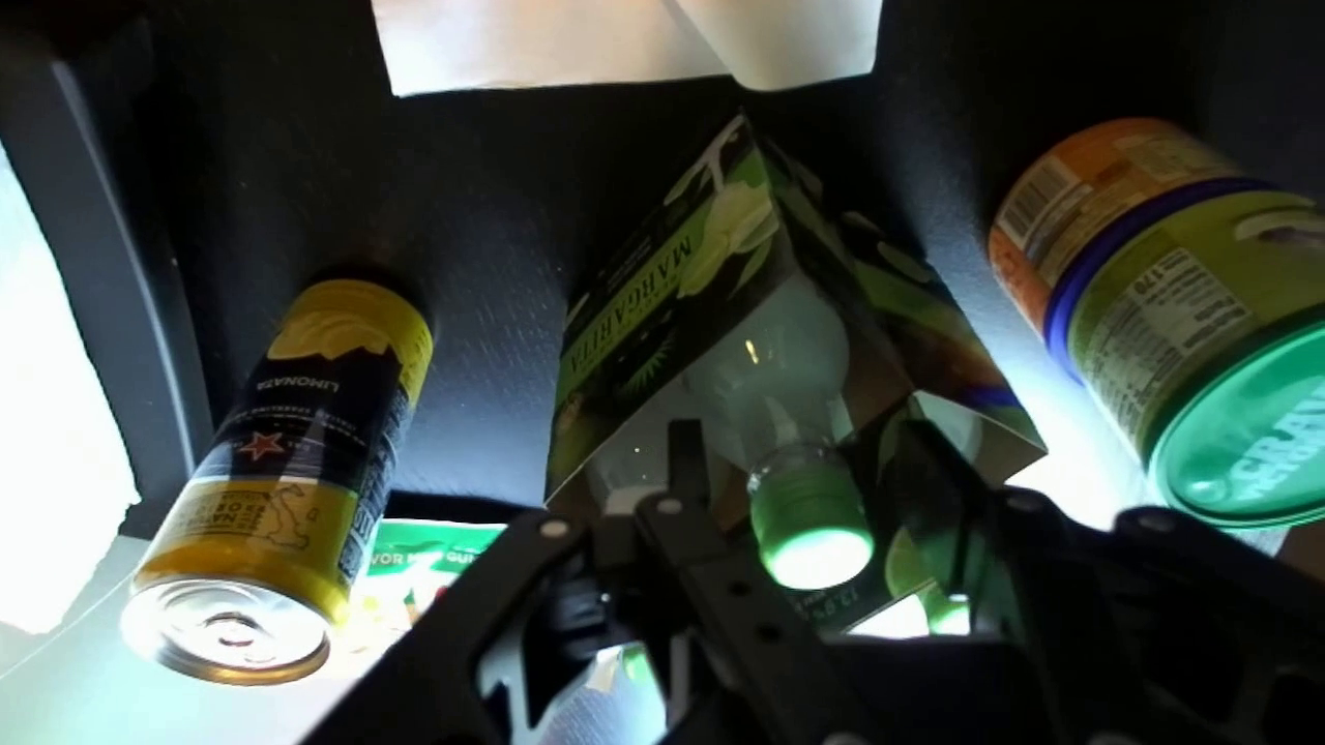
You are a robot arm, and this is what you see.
Q: Need depth of the dark green cardboard carton from the camera.
A: 232mm.
Q: How long does the yellow-and-blue can measure from end to end?
A: 145mm.
Q: Depth estimate for the yellow-and-blue can, please.
A: 232mm.
Q: What gripper opening do I need for the yellow-and-blue can?
A: 53mm.
Q: The canister seen at (1149, 301) to the yellow-and-blue can seen at (301, 446), how far?
A: 256mm.
